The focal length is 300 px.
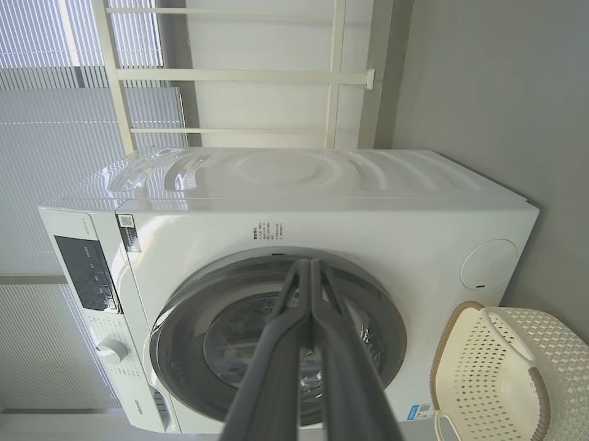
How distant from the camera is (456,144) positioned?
0.75 meters

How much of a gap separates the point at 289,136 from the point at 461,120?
665mm

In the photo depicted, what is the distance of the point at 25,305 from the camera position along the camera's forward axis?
1609 mm

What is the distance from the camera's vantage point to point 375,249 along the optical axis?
1.526ft

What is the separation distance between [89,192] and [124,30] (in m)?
0.86

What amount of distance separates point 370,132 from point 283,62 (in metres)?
0.42

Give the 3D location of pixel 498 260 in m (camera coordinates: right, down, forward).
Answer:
(0.339, 0.067, 0.492)

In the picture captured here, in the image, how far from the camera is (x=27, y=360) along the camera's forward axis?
1790 millimetres

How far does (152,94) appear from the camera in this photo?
113.4 centimetres

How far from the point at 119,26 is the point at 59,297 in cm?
138.3

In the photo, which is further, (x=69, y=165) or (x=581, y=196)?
(x=69, y=165)

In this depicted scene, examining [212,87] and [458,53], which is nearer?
[458,53]

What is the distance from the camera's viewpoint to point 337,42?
3.474 feet

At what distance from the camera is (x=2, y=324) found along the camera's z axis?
165.3cm

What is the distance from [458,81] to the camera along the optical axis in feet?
2.41

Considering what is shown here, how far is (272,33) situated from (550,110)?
35.82 inches

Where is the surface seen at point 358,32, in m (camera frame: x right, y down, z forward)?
(0.235, -0.702, 1.105)

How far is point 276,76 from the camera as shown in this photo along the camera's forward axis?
110.3cm

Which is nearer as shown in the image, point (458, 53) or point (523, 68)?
point (523, 68)

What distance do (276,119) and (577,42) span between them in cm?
93.1

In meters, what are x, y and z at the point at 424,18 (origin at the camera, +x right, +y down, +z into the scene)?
(0.396, -0.621, 0.898)

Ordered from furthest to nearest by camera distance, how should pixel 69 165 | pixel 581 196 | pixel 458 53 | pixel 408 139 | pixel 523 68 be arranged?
pixel 69 165, pixel 408 139, pixel 458 53, pixel 523 68, pixel 581 196

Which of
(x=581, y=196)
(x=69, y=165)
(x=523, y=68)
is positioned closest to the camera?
(x=581, y=196)
